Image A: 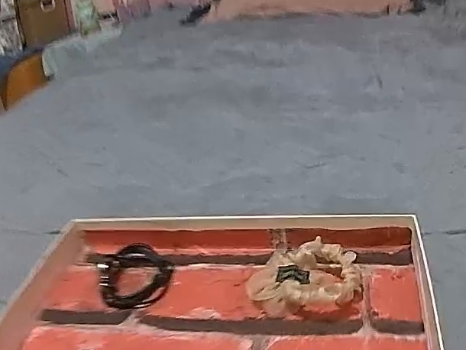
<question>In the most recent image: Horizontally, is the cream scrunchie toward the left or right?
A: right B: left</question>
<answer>A: right</answer>
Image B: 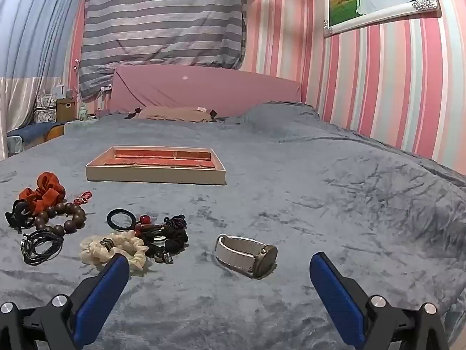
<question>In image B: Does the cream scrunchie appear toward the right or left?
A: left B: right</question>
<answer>A: left</answer>
